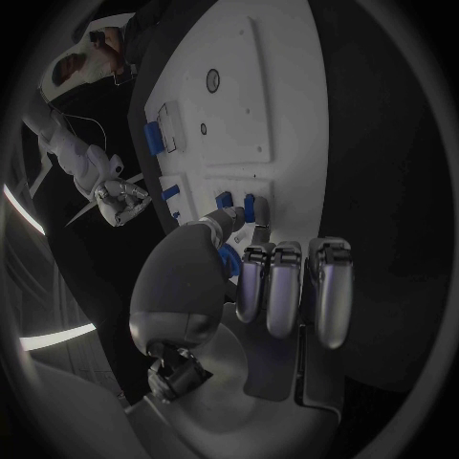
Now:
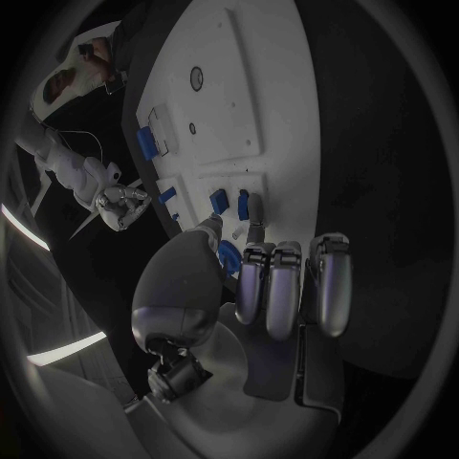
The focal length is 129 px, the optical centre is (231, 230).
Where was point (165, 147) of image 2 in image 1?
[173, 144]
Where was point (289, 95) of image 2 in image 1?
[302, 109]
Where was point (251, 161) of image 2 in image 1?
[259, 167]
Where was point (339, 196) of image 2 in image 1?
[342, 209]
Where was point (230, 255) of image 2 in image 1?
[232, 260]
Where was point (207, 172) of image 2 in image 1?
[213, 174]
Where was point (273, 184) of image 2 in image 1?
[279, 191]
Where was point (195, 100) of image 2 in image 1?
[209, 102]
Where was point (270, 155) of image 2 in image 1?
[279, 164]
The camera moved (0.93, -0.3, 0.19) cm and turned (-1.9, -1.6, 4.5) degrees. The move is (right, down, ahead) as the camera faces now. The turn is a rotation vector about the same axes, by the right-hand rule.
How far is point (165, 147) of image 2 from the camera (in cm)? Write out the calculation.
In image 1: (173, 144)
Lens distortion: too large to triangulate
Estimated depth: about 18.4 cm
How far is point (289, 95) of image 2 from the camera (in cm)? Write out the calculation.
In image 1: (302, 109)
Lens distortion: too large to triangulate
Estimated depth: about 7.0 cm
